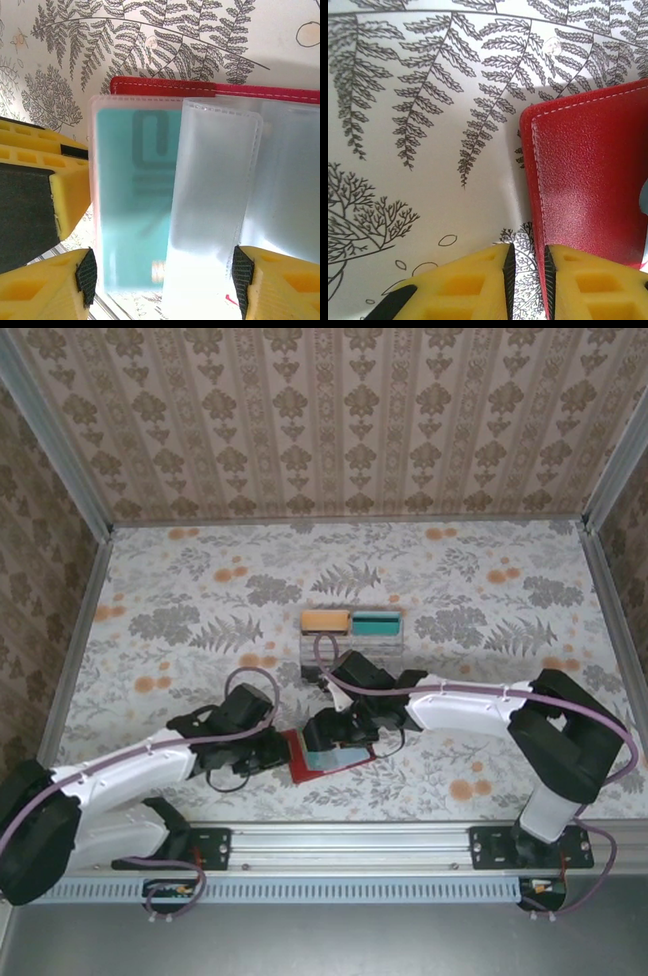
- 10 millimeters forward along the gripper axis — would that still leave it short of the holder at column 591, row 180?
- yes
- What would it take, sideways and vertically, for the arm to point at the holder at column 591, row 180 in millimetres?
- 25 millimeters to the right, then 18 millimeters up
